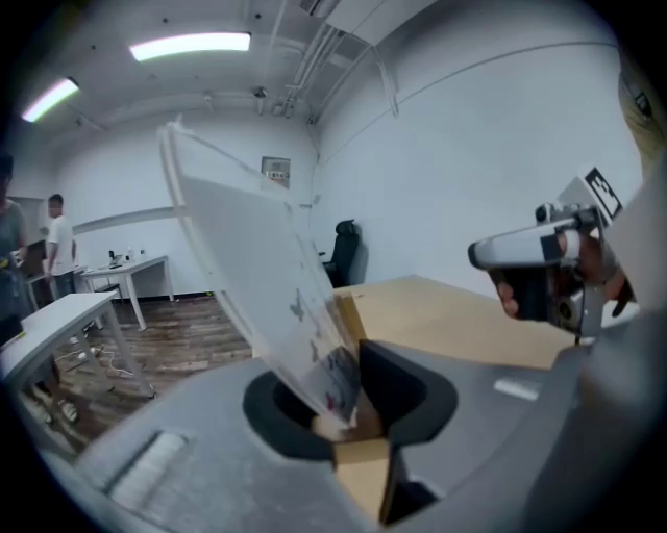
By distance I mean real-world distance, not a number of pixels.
The distance from point (397, 285) to point (346, 163) is one hundred fifty-six centimetres.
In camera coordinates, point (416, 334) has a depth of forty-two centimetres.
Behind point (206, 351), at a greater camera distance, sits point (203, 283), by one hundred one centimetres.
The camera sees point (397, 285) at a depth of eighty-four centimetres.
Measured from the camera, the farther of point (365, 142) and point (277, 167) is point (277, 167).
The depth of point (346, 163) is one hundred sixty-six centimetres.
As the crow flies, point (203, 283) to point (365, 142) is two hundred ninety-six centimetres.
